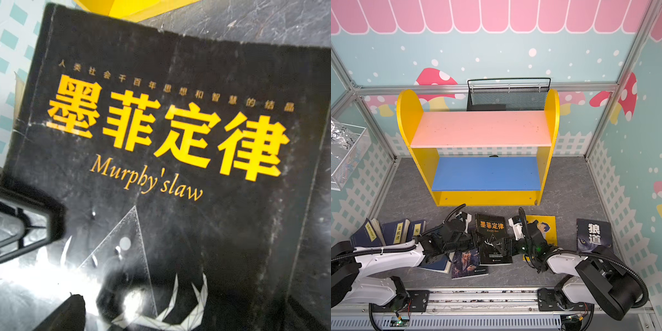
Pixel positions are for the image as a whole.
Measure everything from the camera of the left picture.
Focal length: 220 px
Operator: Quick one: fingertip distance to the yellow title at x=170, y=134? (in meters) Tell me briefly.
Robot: Approximately 0.076 meters.
